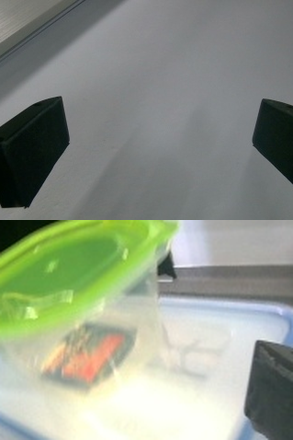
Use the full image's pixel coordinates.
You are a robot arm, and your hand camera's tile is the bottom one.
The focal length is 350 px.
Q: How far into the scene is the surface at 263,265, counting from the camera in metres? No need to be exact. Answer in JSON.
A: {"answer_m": 1.7}
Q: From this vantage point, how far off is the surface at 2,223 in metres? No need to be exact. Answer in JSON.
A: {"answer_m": 1.3}
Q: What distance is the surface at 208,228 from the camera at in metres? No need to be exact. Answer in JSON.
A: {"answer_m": 1.7}
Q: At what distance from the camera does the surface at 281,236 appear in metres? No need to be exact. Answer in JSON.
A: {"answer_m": 1.6}
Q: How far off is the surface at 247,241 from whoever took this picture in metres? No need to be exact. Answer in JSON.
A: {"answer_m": 1.7}
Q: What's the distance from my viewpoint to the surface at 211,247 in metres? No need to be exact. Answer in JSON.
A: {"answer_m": 1.8}
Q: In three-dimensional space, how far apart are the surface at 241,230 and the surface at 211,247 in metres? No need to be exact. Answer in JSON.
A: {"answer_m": 0.2}
